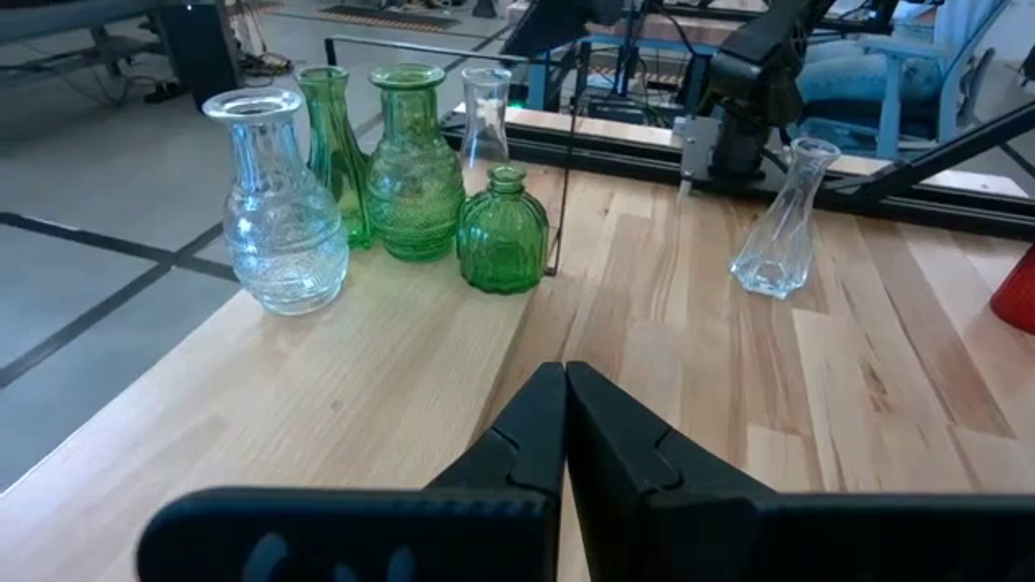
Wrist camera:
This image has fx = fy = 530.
If the ribbed green vase located at (505, 225)'s image x-coordinate (increasing rightward) were mistakenly reported using the ribbed red vase located at (1011, 301)'s, would the value be too large or too small? Answer: too large
If the ribbed green vase located at (505, 225) had been mistakenly moved to exactly where the ribbed red vase located at (1011, 301) is, which way would it need to go back in the image, left or right? Answer: left
